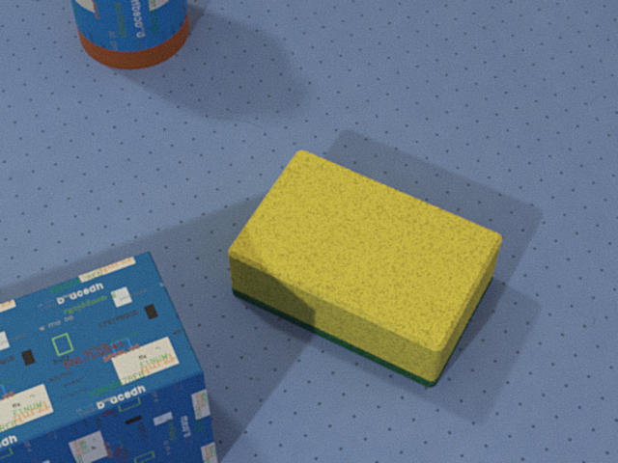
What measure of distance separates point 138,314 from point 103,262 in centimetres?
13.0

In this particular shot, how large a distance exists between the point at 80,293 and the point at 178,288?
0.370ft

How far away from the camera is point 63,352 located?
457mm

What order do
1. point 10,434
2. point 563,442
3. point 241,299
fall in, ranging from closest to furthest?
point 10,434 → point 563,442 → point 241,299

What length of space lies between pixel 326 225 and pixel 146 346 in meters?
0.131

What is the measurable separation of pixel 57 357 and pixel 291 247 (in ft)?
0.447

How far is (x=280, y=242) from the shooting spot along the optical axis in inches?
21.69

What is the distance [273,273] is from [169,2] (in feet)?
0.603

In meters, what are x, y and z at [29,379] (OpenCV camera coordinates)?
(-0.108, 0.057, 0.450)

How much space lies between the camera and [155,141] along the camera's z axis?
635 millimetres

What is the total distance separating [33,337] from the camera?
461 mm

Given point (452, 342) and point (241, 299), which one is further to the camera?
point (241, 299)

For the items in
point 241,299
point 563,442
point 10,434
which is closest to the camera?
point 10,434

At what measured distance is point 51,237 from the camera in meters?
0.599

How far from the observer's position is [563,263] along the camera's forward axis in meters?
0.591

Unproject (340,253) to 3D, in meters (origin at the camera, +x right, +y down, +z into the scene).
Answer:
(0.015, 0.010, 0.548)

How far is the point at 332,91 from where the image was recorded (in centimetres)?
65.6

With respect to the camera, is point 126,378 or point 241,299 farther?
point 241,299

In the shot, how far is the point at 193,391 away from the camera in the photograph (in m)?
0.462

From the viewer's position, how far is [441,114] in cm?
64.6

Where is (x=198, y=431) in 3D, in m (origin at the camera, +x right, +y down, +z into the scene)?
(-0.047, 0.085, 0.492)
